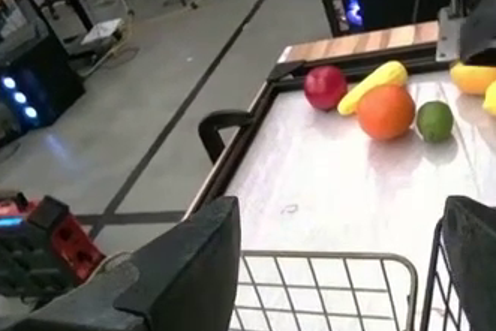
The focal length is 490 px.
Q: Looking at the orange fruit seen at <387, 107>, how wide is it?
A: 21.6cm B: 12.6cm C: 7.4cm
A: C
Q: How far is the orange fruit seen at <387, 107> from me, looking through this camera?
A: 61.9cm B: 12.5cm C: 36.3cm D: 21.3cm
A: A
